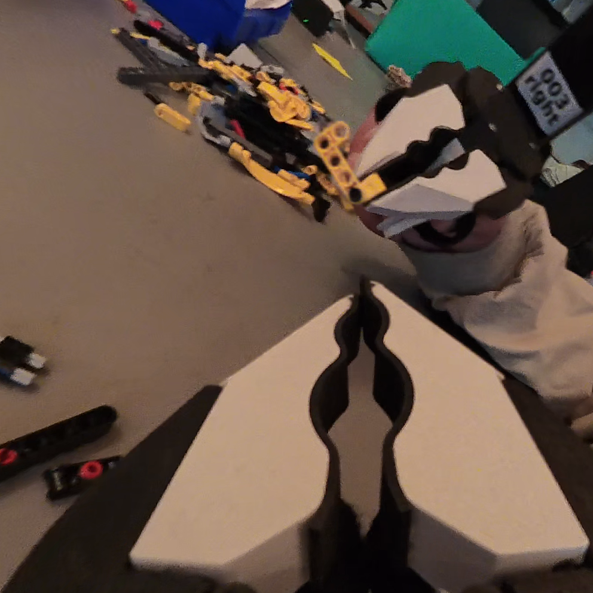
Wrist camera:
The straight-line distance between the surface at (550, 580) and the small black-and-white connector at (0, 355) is 17 cm.
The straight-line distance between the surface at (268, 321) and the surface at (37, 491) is 15 cm.
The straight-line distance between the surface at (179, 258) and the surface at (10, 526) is 16 cm.
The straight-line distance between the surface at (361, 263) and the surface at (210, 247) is 15 cm.
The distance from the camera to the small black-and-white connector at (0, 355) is 17 cm.
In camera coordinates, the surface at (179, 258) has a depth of 27 cm.
